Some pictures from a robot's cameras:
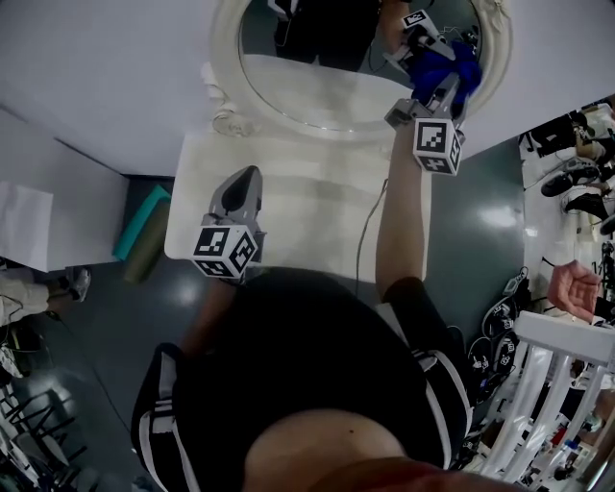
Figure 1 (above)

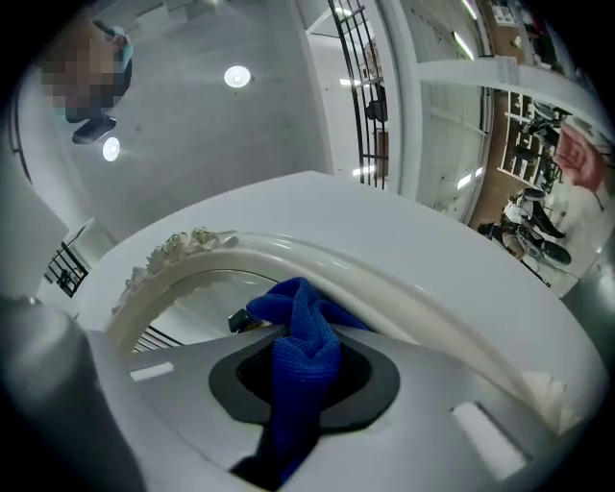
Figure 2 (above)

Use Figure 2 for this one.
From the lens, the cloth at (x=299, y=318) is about 0.09 metres away.
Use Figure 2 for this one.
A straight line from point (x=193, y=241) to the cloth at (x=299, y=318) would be 0.22 metres long.
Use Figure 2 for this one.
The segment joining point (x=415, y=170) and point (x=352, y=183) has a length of 2.13 metres.
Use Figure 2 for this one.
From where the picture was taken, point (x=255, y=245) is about 0.17 metres away.
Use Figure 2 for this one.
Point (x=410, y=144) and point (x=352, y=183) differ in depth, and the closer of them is point (x=352, y=183).
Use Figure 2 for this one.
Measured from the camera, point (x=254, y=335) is 0.08 metres away.
